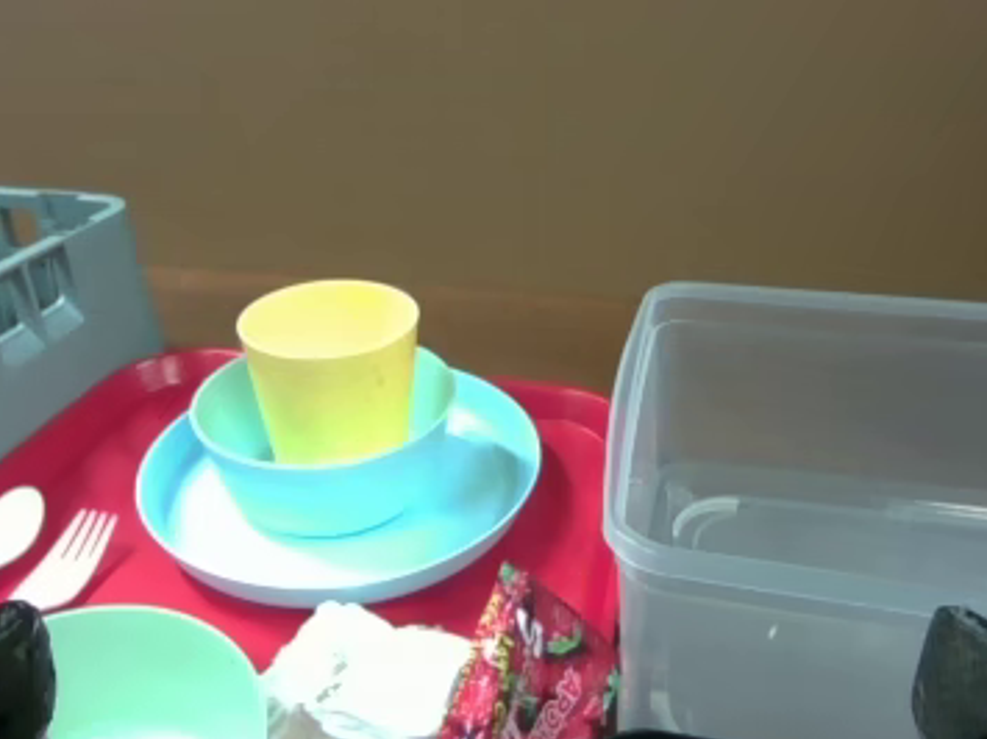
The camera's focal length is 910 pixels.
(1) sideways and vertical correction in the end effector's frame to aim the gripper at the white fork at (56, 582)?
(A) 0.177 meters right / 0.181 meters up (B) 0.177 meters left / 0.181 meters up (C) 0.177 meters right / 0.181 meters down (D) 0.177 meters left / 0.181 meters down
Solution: D
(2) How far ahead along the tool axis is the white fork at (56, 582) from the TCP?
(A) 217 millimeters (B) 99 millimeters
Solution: A
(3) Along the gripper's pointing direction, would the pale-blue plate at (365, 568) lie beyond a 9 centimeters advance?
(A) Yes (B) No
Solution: A
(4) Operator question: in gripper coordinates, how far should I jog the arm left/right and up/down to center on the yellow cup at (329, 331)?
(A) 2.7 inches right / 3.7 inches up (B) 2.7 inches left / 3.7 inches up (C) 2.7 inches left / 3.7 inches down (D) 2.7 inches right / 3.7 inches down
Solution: C
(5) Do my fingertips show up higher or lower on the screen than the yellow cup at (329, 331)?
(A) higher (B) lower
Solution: B
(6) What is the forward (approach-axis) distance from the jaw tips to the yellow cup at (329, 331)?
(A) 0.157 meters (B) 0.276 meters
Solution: B
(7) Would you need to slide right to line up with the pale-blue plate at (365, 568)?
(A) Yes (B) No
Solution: B
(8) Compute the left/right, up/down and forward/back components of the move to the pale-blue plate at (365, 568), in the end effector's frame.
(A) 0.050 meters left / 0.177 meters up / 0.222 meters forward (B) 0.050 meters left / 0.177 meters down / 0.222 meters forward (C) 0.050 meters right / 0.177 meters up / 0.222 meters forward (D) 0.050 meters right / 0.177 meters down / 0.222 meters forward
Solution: B
